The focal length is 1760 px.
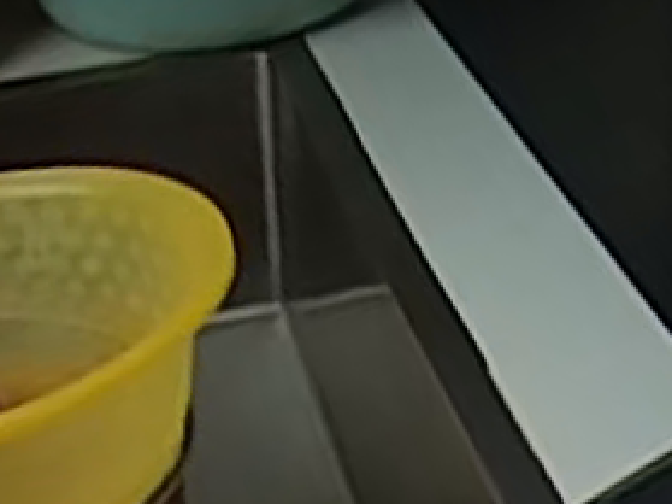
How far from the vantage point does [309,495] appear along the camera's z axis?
1103 mm

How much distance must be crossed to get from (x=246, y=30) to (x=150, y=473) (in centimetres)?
38.8

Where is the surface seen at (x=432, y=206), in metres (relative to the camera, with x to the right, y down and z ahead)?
(0.063, -0.030, 1.154)

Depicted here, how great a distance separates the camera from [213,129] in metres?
1.155

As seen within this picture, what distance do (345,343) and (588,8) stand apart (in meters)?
0.719

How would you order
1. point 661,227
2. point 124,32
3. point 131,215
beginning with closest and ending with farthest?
1. point 131,215
2. point 124,32
3. point 661,227

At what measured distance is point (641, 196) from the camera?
188.4cm

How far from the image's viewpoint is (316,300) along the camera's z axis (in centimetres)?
115.8

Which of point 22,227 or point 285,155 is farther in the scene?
point 285,155

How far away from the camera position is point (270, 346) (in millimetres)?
1137

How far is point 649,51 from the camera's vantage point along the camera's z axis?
1798mm

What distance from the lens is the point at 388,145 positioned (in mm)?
1122

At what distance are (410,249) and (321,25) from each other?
0.159 m

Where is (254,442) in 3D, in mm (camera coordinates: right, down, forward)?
(-51, 117, 1085)

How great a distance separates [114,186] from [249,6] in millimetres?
224

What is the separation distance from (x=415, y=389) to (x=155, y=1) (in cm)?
29.4

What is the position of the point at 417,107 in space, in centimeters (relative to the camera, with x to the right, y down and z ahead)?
(5.2, -9.2, 111.8)

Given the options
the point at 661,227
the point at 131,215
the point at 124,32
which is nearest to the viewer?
the point at 131,215

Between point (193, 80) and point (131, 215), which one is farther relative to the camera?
point (193, 80)

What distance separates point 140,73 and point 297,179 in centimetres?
12.1

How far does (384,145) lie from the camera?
1122mm

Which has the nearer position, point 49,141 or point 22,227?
point 22,227

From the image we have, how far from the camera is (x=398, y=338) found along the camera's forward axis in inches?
45.08
